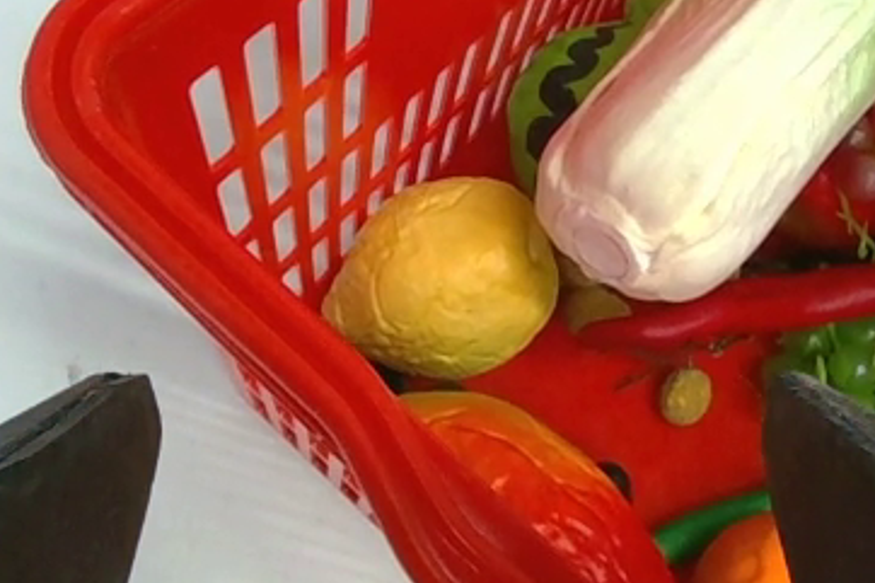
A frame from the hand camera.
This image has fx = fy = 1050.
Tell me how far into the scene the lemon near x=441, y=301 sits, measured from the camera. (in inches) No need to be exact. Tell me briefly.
The distance between the lens and the lemon near x=441, y=301 is 14 inches.

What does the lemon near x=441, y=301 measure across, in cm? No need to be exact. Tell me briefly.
Measured across, the lemon near x=441, y=301 comes to 7 centimeters.

